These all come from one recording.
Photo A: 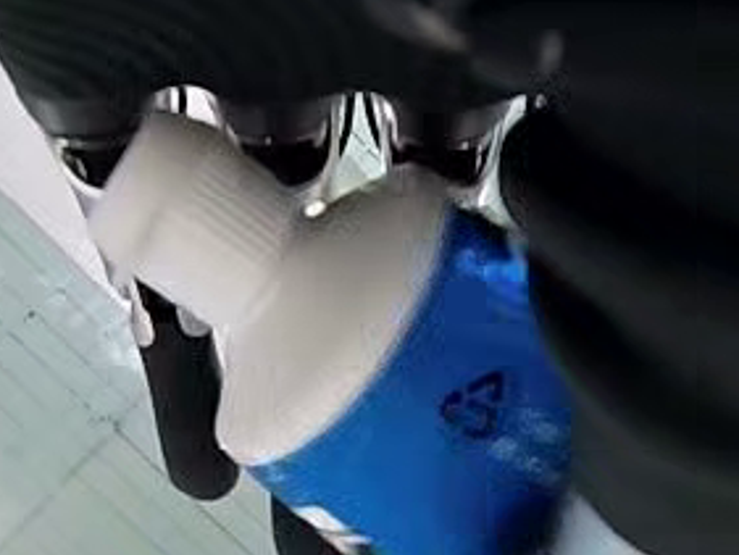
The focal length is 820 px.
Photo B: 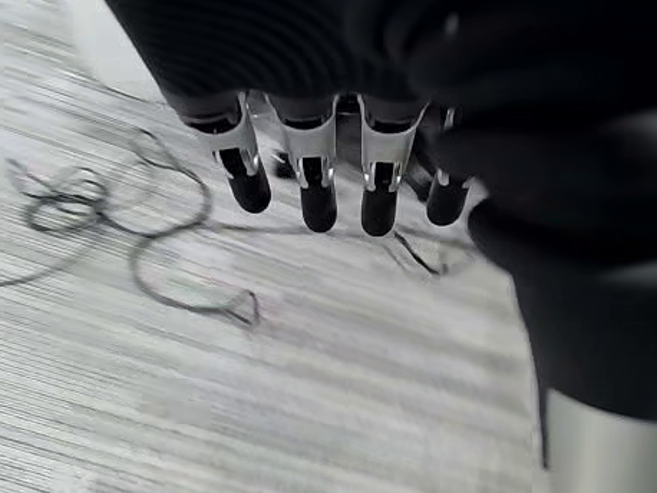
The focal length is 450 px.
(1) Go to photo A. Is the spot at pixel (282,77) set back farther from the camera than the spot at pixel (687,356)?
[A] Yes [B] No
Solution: [A]
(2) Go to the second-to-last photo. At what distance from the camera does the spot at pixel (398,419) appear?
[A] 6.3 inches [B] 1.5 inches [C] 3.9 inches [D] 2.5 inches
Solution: [C]
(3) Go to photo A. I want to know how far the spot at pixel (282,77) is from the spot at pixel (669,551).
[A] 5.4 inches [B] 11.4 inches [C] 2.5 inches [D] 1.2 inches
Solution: [C]
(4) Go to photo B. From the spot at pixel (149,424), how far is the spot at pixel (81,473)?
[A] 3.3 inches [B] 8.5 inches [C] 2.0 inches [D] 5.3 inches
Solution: [A]
